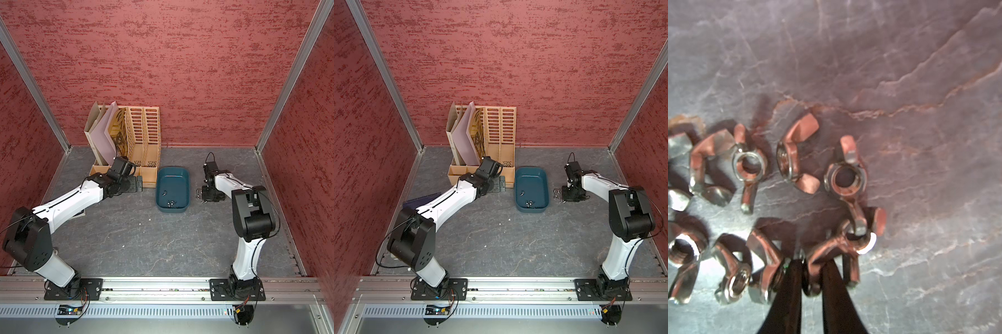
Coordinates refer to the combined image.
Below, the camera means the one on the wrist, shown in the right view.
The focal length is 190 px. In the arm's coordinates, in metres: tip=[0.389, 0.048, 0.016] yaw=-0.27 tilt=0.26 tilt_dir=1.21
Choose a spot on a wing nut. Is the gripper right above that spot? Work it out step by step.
Wing nut: pixel (824, 251)
Spot straight below the gripper: (811, 271)
Error right in the image ~ 0.006 m
Error up in the image ~ 0.012 m
Image right, in the arm's axes = (cos(yaw), sin(yaw)) = (cos(-0.27), sin(-0.27)) = (0.964, -0.267)
Image up, in the arm's axes = (-sin(yaw), cos(yaw)) = (0.267, 0.964)
Move = error right * image right + error up * image up = 0.006 * (0.964, -0.267) + 0.012 * (0.267, 0.964) = (0.009, 0.010) m
Target = tip + move = (0.389, 0.048) + (0.009, 0.010) = (0.398, 0.058) m
Length of the move = sqrt(0.009**2 + 0.010**2) = 0.013 m
Lined up (within 0.02 m)? 0.013 < 0.02, so yes
